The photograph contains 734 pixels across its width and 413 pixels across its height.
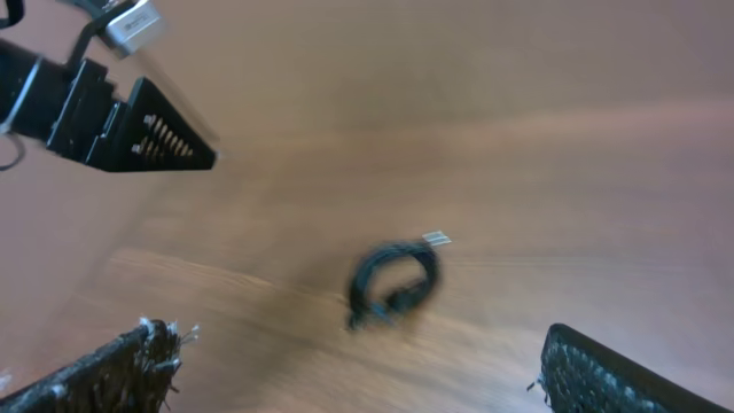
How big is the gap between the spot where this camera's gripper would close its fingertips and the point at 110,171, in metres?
0.231

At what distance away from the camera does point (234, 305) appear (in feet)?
2.005

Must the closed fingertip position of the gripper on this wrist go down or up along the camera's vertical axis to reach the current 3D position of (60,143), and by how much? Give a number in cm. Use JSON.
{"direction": "up", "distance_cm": 7.4}

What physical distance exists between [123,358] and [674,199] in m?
0.536

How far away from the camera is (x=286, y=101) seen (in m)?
0.848

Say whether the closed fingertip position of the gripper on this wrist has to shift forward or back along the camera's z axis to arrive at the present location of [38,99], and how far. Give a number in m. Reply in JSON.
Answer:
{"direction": "forward", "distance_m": 0.141}

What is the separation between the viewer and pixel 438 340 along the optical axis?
1.423ft

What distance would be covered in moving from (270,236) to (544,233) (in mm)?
458

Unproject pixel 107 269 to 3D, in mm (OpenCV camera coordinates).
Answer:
(-605, 152, 871)

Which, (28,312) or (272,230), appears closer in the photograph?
(272,230)

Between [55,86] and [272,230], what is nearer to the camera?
[55,86]

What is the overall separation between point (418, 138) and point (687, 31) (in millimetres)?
391

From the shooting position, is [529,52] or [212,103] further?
[212,103]

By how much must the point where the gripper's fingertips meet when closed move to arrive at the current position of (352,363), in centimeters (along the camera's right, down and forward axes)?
(-1.3, 16.1, 36.5)

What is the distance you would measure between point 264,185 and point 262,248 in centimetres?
18.5

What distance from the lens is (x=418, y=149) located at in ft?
2.212

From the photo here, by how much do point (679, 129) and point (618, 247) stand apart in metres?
0.202

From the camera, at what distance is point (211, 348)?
0.572m

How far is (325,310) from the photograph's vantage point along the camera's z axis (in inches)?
20.80

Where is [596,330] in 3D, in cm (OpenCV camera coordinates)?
(23.5, 12.7, 37.1)

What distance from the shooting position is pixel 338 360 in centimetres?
46.9

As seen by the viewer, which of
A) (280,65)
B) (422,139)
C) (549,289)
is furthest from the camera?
(280,65)

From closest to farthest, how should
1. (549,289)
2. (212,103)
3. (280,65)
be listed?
1. (549,289)
2. (280,65)
3. (212,103)

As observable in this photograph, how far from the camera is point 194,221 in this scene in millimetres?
836

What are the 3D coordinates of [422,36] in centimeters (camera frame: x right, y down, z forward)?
(9.4, -26.9, 59.2)

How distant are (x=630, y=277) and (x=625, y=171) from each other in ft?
0.504

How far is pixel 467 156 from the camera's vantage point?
2.002 feet
